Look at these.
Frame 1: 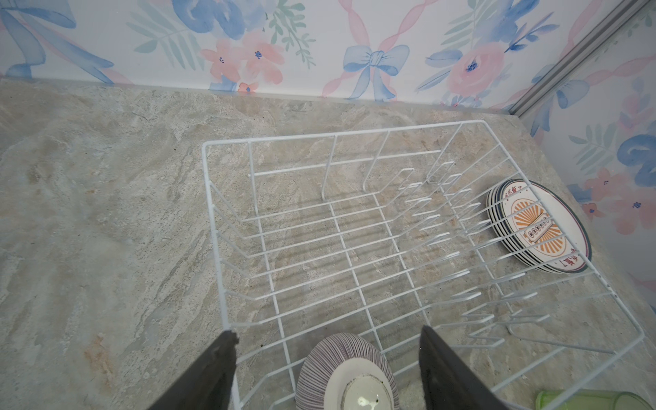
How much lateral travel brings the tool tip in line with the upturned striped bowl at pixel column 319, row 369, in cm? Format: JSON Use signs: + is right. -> {"right_cm": -0.1}
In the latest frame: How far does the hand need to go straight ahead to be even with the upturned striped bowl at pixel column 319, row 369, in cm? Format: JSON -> {"answer_cm": 7.9}
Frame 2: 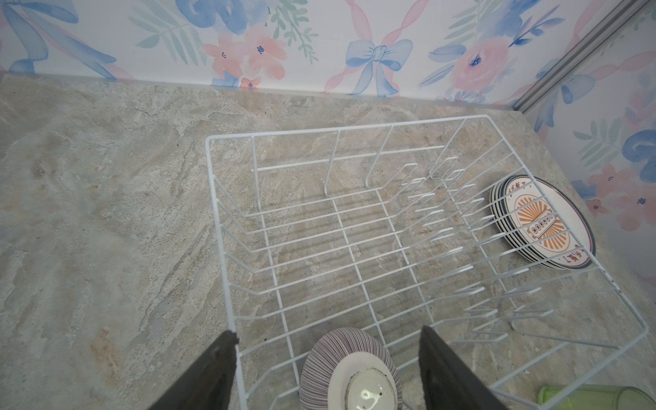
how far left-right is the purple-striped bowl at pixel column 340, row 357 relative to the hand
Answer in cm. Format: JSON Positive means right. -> {"right_cm": 2.0}
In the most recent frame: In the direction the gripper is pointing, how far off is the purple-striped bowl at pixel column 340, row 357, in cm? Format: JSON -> {"answer_cm": 8.3}
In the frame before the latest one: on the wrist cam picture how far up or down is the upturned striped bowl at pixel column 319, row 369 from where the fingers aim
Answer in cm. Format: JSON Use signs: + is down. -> {"down_cm": 15.0}
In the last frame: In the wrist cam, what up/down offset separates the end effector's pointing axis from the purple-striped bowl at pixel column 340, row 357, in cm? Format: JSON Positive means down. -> {"down_cm": 14.0}
